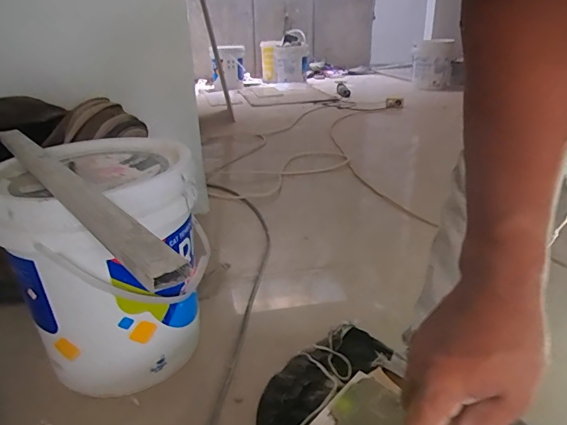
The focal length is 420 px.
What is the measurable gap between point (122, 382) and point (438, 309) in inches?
20.59

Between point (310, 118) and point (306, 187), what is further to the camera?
point (310, 118)

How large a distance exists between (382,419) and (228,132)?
2044 millimetres

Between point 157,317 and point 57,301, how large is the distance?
0.455 feet

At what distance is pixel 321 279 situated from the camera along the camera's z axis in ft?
2.98

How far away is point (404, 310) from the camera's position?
0.82m

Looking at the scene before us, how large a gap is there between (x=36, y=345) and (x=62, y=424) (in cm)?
19.0

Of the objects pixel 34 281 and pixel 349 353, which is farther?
pixel 349 353

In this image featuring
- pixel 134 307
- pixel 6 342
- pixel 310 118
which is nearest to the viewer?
pixel 134 307

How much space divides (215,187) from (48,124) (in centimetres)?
57.4

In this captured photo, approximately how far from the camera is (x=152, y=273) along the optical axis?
12.16 inches

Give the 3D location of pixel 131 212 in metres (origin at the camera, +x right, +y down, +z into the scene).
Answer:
(-0.197, 0.000, 0.533)

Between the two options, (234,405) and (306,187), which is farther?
(306,187)

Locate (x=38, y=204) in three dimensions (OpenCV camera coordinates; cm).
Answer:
(-29.0, -0.9, 48.2)

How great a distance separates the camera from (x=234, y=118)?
2.54m

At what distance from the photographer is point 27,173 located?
62.0 cm

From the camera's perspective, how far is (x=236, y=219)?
122.0cm

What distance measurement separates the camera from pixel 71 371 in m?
0.62

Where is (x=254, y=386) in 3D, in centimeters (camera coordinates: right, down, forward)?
(-4.7, 27.8, 66.8)

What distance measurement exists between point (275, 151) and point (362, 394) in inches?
69.48

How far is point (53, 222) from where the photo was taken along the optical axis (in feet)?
1.62

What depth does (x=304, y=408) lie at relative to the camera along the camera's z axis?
610 millimetres

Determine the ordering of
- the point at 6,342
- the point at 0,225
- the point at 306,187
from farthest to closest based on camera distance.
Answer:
the point at 306,187
the point at 6,342
the point at 0,225
